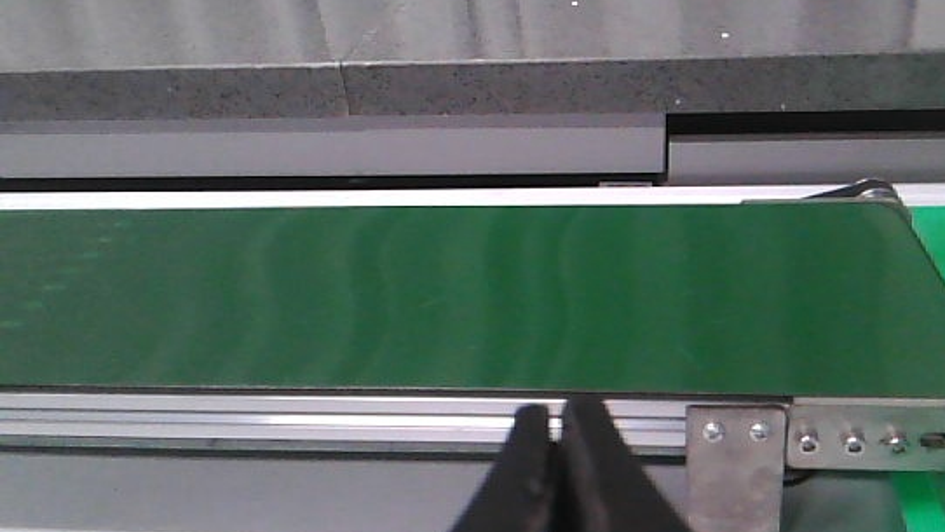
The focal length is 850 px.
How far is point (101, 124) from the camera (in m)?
0.639
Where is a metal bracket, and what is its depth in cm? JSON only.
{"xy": [734, 442], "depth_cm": 30.2}
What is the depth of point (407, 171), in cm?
63.8
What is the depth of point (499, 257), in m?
0.396
